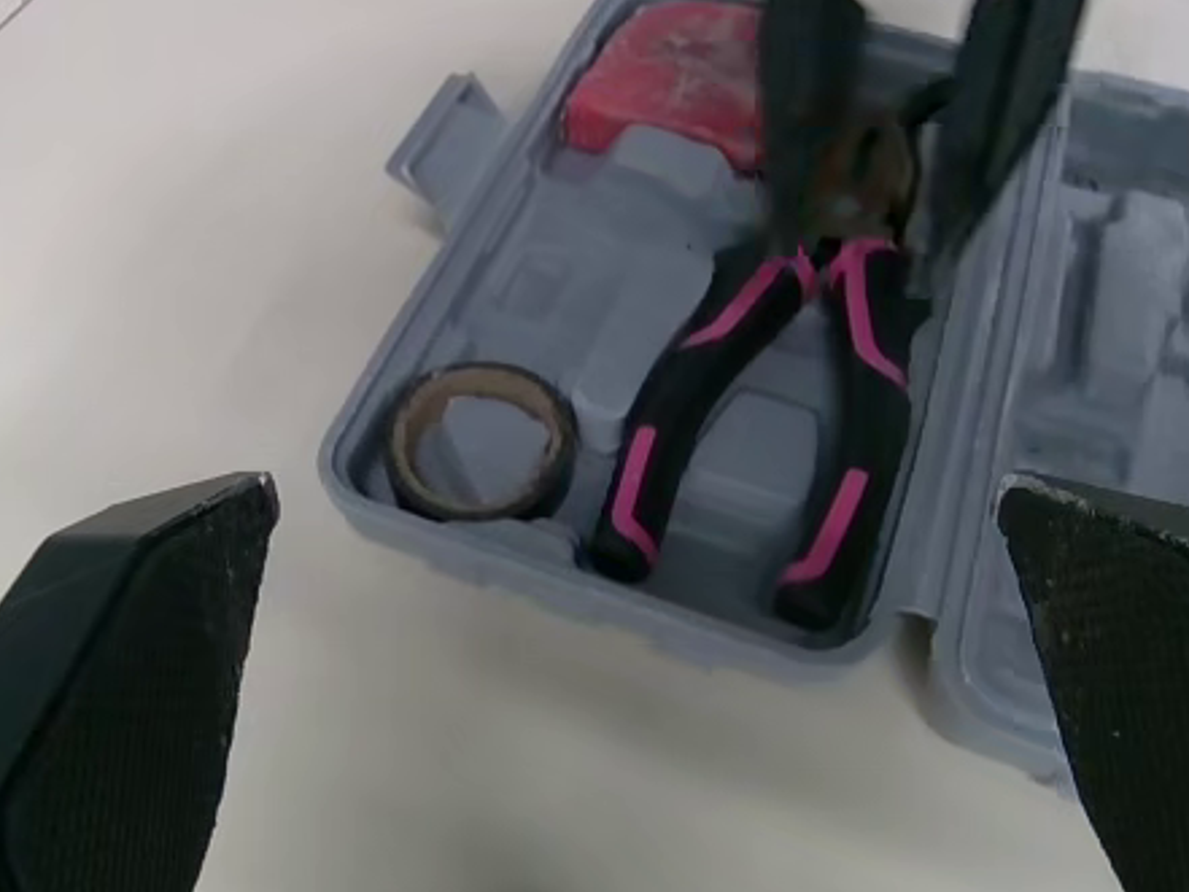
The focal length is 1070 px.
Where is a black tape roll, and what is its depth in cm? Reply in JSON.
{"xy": [494, 381], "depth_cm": 24.1}
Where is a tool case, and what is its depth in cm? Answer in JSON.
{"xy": [1082, 348], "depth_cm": 24.7}
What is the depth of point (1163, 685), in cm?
7.7
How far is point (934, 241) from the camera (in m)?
0.189
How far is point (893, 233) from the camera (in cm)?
25.7
